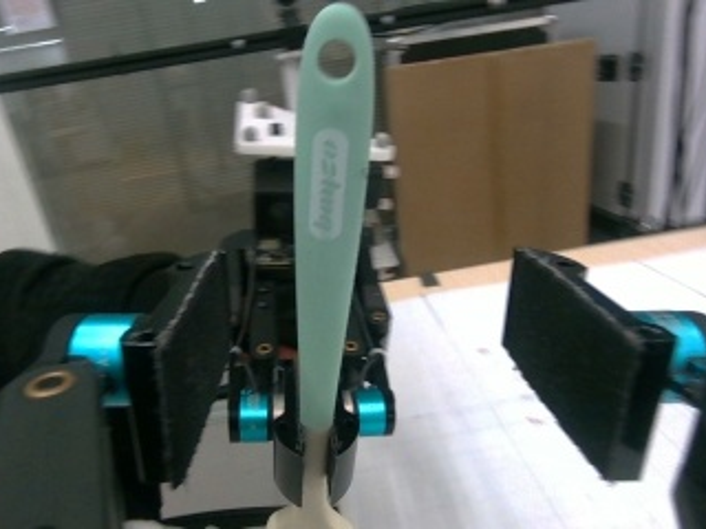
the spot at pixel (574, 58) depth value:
1.78 m.
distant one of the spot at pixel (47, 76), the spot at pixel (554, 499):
The spot at pixel (47, 76).
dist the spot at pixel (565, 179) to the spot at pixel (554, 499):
1.83 m.
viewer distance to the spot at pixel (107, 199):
2.25 m.
